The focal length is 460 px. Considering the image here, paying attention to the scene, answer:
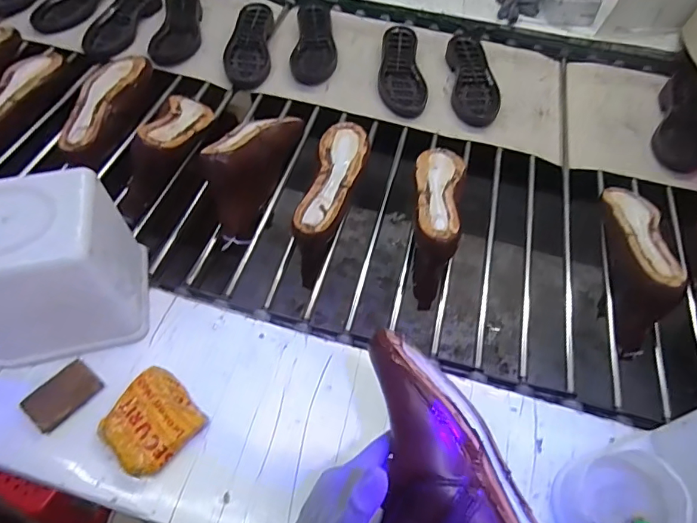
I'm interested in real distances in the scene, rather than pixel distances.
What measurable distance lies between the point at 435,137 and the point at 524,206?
0.694 ft

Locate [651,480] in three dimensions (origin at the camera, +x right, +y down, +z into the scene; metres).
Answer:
(0.287, 0.207, 0.430)

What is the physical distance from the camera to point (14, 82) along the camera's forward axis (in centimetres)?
80.1

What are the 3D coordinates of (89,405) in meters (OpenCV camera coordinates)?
(-0.283, 0.157, 0.515)

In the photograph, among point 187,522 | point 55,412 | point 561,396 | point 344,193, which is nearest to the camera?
point 187,522

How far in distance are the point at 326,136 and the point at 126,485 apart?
0.536 m

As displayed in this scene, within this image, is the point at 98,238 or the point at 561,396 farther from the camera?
the point at 561,396

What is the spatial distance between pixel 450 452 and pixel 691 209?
69.8cm

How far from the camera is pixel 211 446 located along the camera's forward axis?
494 millimetres

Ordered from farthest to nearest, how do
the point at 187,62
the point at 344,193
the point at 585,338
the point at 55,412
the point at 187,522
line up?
the point at 187,62 → the point at 585,338 → the point at 344,193 → the point at 55,412 → the point at 187,522

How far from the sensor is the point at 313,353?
55.5 centimetres

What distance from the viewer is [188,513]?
45.9 cm

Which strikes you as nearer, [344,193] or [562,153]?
[344,193]

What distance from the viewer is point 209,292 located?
649 millimetres

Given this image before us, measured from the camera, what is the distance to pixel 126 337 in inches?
21.91

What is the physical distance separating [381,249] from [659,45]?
0.757 metres

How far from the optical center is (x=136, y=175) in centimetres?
67.9

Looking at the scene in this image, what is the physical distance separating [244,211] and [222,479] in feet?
1.242

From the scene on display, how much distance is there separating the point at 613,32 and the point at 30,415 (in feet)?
4.094

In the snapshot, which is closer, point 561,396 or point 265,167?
point 561,396

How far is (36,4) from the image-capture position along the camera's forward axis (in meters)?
1.043

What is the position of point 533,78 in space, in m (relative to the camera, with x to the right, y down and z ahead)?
(0.381, -0.377, 0.944)

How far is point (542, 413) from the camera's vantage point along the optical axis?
0.520m
